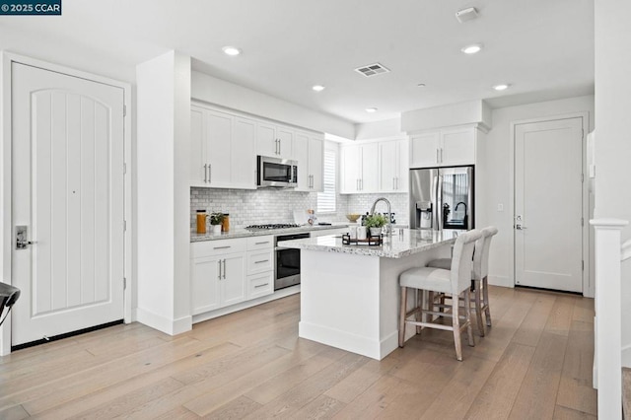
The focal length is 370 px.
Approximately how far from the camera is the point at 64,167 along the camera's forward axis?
3.32m

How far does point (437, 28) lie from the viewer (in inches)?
119

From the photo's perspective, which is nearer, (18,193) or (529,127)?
(18,193)

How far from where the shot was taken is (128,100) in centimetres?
379

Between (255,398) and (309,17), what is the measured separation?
2.73m

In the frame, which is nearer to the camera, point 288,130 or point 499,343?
point 499,343

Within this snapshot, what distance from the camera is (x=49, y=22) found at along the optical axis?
2.92 meters

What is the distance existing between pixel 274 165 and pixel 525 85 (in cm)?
324

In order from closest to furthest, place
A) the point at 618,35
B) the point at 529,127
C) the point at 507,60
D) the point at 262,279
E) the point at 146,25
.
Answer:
the point at 618,35
the point at 146,25
the point at 507,60
the point at 262,279
the point at 529,127

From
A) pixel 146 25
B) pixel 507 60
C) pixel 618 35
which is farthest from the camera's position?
pixel 507 60

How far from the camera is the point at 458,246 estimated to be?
2.84m

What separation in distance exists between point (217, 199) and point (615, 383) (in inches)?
162

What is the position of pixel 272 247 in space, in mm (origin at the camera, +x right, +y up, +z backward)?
(-532, -471, -4621)

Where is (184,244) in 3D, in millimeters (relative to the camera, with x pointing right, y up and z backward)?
(-1262, -329, -3602)

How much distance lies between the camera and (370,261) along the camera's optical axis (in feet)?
9.63

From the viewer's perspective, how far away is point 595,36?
235cm

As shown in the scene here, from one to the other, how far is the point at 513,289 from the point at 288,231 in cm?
334

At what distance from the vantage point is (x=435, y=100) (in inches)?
202

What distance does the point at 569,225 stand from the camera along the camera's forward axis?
16.6 feet

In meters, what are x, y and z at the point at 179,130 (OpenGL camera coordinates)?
(-1.28, 0.75, -3.53)

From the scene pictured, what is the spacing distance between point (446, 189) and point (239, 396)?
13.9 feet

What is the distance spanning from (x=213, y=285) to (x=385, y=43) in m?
2.90

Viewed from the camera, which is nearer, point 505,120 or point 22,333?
point 22,333
